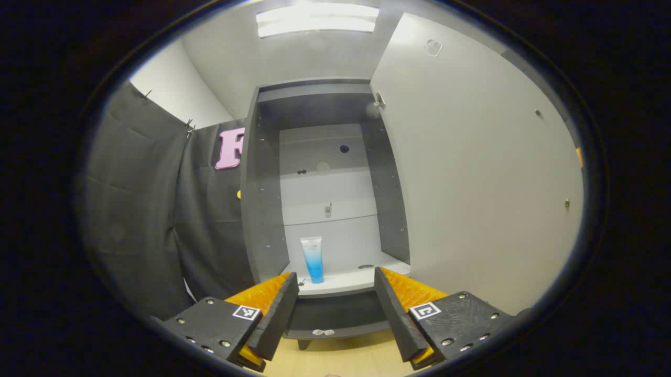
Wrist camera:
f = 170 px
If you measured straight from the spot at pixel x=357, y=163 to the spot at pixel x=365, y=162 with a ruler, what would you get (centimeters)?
~2.1 cm.
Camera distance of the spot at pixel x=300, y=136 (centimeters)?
~41.6 cm.
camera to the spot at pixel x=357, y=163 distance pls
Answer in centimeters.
~42.0 cm.
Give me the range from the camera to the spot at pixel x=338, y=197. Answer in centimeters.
~40.2 cm.
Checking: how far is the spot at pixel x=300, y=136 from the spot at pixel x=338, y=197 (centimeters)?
~20.8 cm.
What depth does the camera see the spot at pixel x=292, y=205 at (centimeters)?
~38.6 cm.
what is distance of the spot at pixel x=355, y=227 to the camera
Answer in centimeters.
~39.4 cm.
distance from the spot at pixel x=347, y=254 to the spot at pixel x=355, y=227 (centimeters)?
~7.9 cm.
